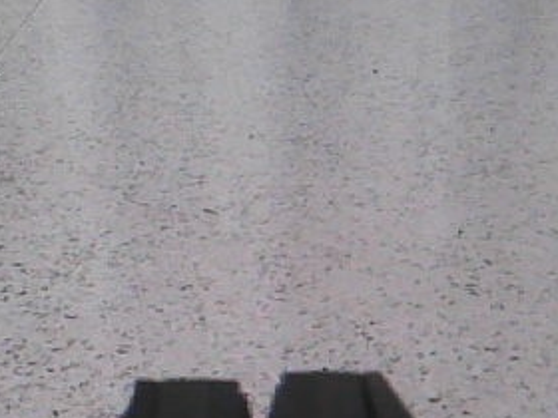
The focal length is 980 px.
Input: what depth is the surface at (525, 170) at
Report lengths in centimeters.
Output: Approximately 38.9 centimeters.
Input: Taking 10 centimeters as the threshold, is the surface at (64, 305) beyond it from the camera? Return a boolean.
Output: True
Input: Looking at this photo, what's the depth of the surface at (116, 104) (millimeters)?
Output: Approximately 461 millimeters.
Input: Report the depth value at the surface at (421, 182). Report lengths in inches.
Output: Approximately 14.9 inches.
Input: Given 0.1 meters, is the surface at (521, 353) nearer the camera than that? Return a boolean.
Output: False
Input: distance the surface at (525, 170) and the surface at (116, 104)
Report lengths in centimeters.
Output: Approximately 19.0 centimeters.
